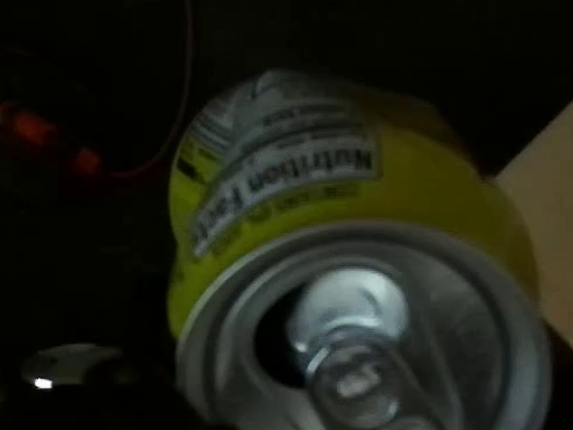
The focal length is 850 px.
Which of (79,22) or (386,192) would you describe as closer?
(386,192)

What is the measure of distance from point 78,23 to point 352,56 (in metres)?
0.150

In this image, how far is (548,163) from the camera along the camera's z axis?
52.6 centimetres

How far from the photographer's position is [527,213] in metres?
0.520

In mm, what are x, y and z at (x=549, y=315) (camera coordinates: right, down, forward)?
(147, 57, 507)

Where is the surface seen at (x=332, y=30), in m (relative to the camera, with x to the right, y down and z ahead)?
(0.024, -0.099, 0.470)

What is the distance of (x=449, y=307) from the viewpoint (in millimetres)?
137

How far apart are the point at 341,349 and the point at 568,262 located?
1.393ft

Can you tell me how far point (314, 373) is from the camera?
0.440ft

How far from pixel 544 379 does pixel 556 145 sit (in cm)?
41.2

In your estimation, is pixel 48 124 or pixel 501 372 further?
pixel 48 124

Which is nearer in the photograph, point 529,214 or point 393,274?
point 393,274

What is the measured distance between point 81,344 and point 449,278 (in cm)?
32.0

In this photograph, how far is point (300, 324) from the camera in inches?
5.44

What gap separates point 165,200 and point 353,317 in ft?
1.028

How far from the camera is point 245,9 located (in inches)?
17.74

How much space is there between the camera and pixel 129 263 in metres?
0.433

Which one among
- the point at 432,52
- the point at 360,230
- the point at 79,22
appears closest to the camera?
the point at 360,230

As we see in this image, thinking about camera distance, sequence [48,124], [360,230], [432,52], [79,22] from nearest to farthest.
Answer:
[360,230] < [48,124] < [79,22] < [432,52]

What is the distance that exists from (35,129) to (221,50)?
0.113 metres

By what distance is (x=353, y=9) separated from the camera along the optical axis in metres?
0.474

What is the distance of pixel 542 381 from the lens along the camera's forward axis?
138 mm

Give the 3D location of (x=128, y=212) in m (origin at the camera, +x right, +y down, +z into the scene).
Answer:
(-0.082, -0.002, 0.432)
